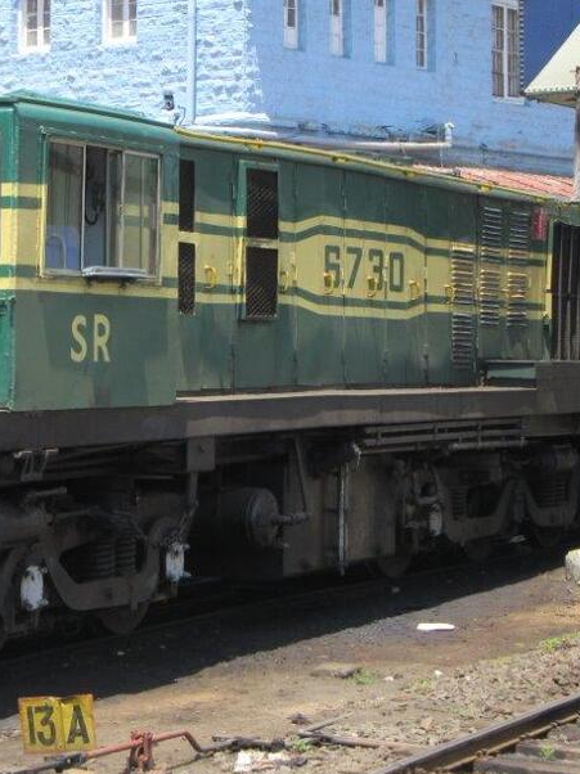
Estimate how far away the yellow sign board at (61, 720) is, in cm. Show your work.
Opposite edges: (18, 725), (96, 725)
Actual size ≈ 36.4 cm
Apparent size = 96 − 18 = 78 px
Focal length ≈ 1780 px
Depth = focal length × actual size ÷ apparent size = 1780 × 36.4 ÷ 78 = 830.7 cm
